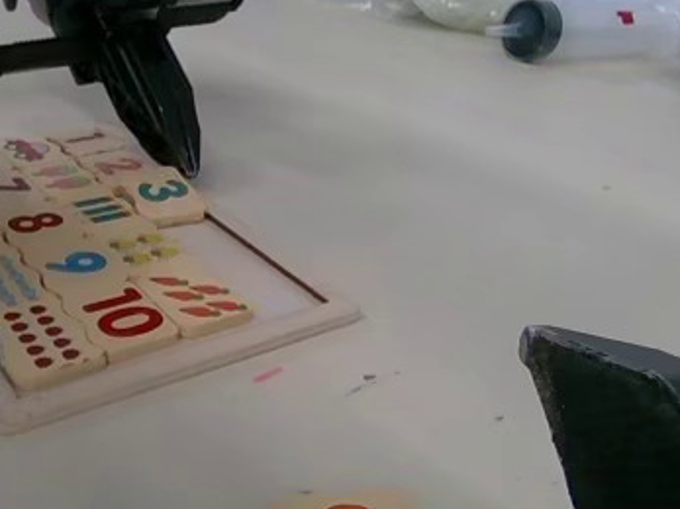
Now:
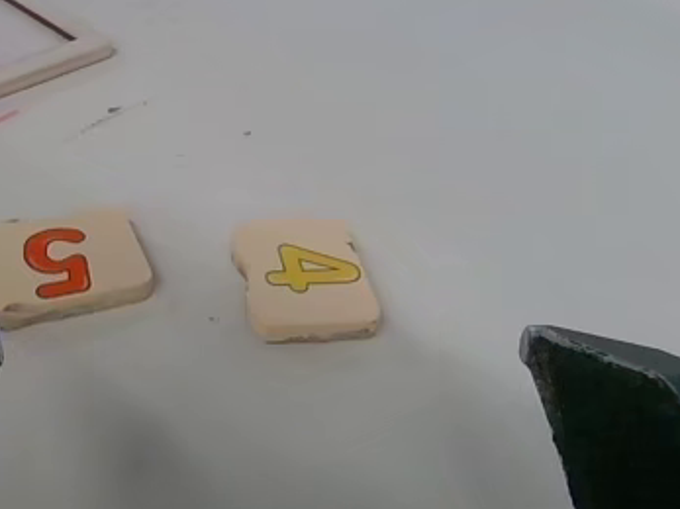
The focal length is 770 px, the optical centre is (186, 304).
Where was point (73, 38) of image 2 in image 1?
[325, 300]
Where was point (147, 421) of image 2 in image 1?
out of view
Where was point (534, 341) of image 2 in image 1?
on the gripper
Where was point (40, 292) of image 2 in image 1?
out of view
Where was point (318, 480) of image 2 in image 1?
out of view
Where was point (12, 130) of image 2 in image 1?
[284, 390]
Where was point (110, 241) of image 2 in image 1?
out of view
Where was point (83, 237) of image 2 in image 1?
out of view
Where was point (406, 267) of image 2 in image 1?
out of view
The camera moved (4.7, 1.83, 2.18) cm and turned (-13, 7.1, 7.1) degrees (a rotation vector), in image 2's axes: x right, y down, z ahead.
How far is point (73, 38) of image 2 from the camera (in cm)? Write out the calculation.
In image 1: (325, 300)
Lens distortion: small
Corrected for the turn = (325, 300) rotated by (13, -7.1, -7.1) degrees = (218, 112)
Shift in x = 218 − 73 = 145 px
Pixels from centre = 218 − 186 = 32 px
Depth = (focal length × move right − pixels from centre × move ahead) ÷ shift = (770 × 4.7 − 32 × 2.18) ÷ 145 = (3619 − 69.76) ÷ 145 = 3549.24 ÷ 145 = 24.5 cm
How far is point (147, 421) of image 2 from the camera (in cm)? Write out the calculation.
In image 1: out of view, so can't triangulate
Estimated depth ≈ 13.9 cm
